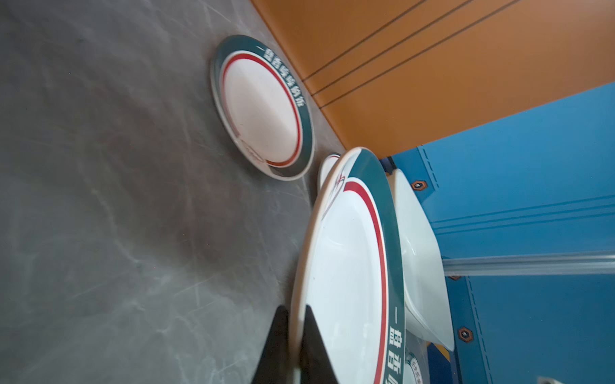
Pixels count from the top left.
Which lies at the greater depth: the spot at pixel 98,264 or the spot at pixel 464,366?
The spot at pixel 464,366

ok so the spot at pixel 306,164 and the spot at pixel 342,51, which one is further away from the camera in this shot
The spot at pixel 342,51

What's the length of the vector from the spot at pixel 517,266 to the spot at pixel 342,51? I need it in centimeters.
~89.3 cm

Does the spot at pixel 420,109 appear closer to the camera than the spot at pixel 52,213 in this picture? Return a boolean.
False

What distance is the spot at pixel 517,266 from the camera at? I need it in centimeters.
~82.2 cm

